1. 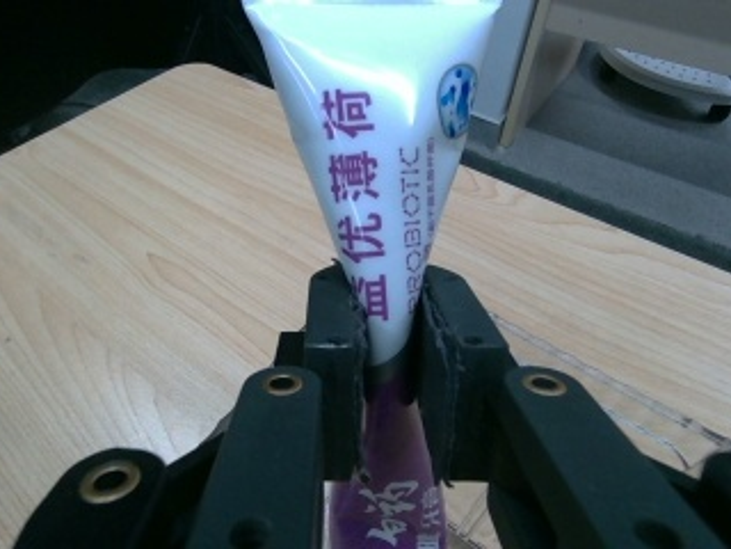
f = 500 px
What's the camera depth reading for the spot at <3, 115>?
Roughly 48.6 in

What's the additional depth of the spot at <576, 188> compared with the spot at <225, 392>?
Roughly 41.1 in

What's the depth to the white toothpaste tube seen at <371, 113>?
Roughly 2.9 in

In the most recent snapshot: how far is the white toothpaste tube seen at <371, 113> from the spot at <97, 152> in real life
Roughly 13.3 in

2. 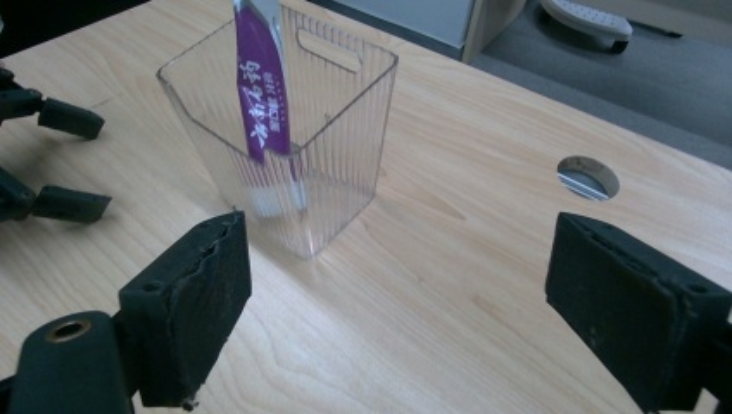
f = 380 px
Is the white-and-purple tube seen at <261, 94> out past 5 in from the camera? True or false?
True

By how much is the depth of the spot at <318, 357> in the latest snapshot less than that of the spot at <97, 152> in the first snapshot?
4.8 in

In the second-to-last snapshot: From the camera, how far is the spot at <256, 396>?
Roughly 2.6 in

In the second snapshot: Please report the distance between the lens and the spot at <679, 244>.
Roughly 10.9 in

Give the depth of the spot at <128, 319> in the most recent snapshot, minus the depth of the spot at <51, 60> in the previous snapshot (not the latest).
-47.1 in

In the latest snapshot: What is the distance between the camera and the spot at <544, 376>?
Roughly 8.6 in

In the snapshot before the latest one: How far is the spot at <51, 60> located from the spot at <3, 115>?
Roughly 7.5 in

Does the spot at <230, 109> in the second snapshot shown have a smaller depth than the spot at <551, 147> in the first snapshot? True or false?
True

